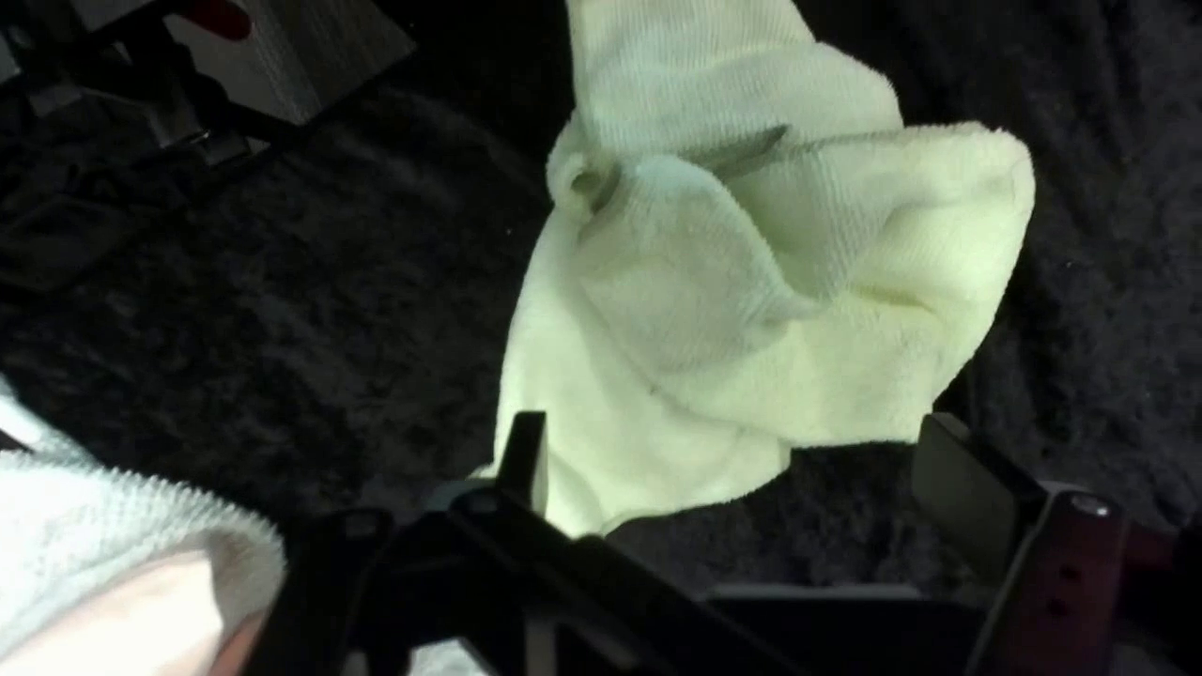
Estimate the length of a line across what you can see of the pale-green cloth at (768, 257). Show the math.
Physical size ≈ 18.2 cm
Endpoints: (720, 503), (813, 37)
Apparent size = √((813 − 720)² + (503 − 37)²) = 475 px
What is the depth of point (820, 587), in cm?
29.4
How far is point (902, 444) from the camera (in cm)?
28.1
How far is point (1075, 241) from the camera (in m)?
0.261
